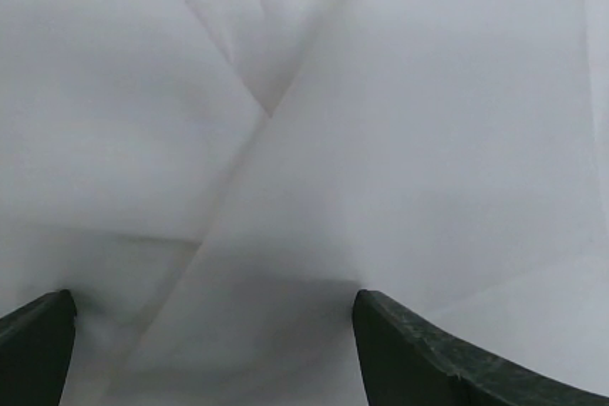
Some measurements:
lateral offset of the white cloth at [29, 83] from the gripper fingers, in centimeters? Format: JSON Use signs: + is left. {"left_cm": 4.5}
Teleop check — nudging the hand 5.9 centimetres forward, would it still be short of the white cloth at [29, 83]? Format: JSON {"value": false}
